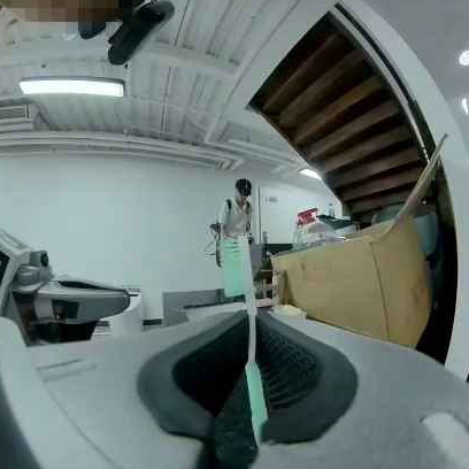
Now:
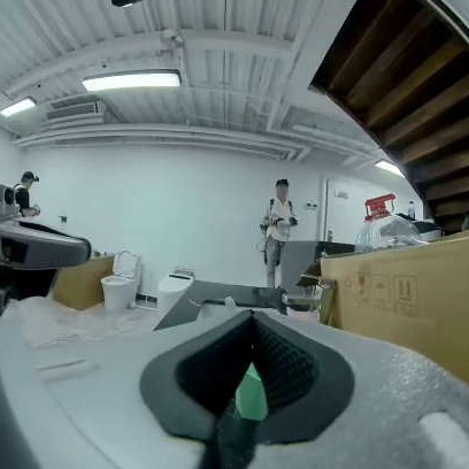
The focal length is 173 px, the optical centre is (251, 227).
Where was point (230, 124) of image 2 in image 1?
[166, 135]
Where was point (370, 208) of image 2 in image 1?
[301, 217]
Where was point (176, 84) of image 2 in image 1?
[119, 94]
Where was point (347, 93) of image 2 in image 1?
[279, 114]
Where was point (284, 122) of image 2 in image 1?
[221, 135]
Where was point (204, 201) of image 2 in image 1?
[142, 214]
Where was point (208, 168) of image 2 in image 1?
[145, 179]
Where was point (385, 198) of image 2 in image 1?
[312, 210]
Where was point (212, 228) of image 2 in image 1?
[153, 240]
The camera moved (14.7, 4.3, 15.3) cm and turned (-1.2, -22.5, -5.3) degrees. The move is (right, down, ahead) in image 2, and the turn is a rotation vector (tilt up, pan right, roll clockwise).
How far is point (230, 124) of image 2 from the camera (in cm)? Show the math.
Match in image 1: (166, 135)
Lens distortion: too large to triangulate
Depth ≈ 236.6 cm
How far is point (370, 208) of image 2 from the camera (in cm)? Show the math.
Match in image 1: (301, 217)
Lens distortion: too large to triangulate
Depth ≈ 52.8 cm
